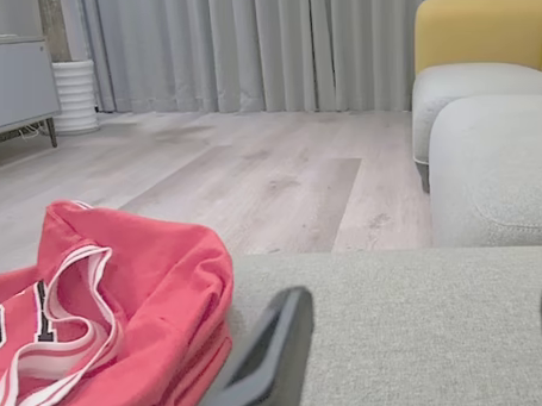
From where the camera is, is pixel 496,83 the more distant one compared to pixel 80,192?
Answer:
No
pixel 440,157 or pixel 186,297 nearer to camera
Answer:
Pixel 186,297
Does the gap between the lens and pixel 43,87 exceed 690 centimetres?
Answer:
No
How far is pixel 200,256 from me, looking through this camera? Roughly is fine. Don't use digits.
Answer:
Thirty-seven centimetres
